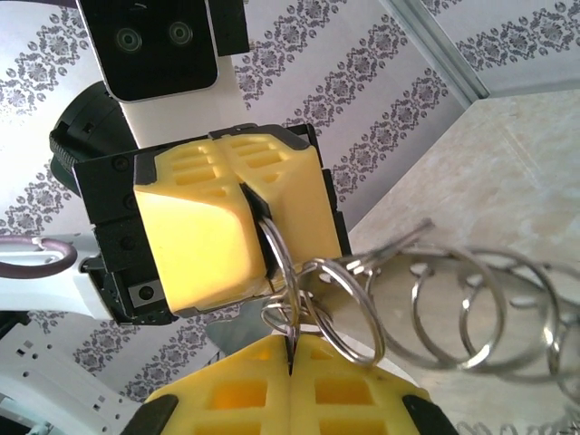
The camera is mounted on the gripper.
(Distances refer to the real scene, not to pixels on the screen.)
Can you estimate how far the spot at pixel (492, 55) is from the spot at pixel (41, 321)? 1002 millimetres
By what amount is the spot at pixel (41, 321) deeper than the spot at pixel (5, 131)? 101 millimetres
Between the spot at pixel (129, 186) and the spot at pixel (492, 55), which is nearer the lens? the spot at pixel (129, 186)
